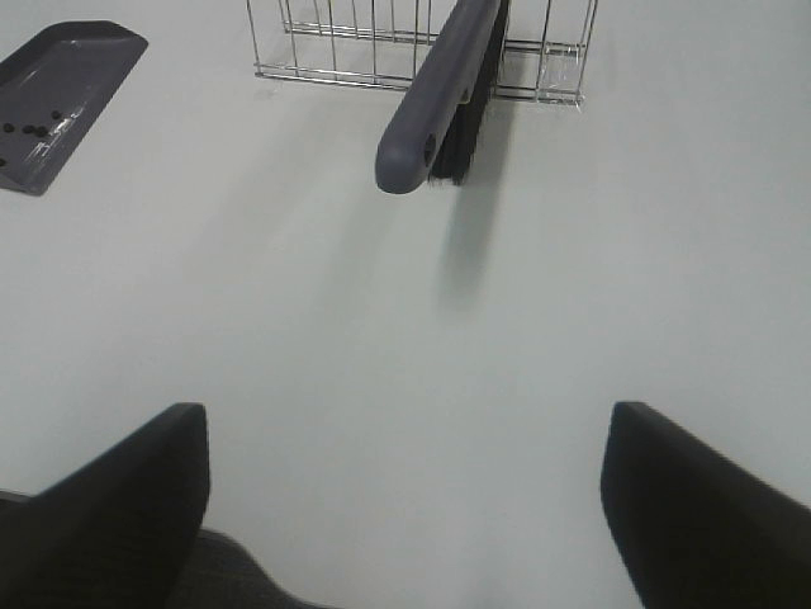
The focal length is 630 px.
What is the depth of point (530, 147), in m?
0.532
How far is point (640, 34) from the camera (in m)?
0.638
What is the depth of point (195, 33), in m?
0.638
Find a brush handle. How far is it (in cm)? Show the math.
Position in the image: (444, 83)
Endpoints: (413, 81), (457, 104)
Span in the image = √((457 − 413)² + (104 − 81)²) = 50 px
Physical span ≈ 3.0 cm
Distance = focal length × physical span ÷ span in the image = 630 × 3.0 ÷ 50 = 37.8 cm
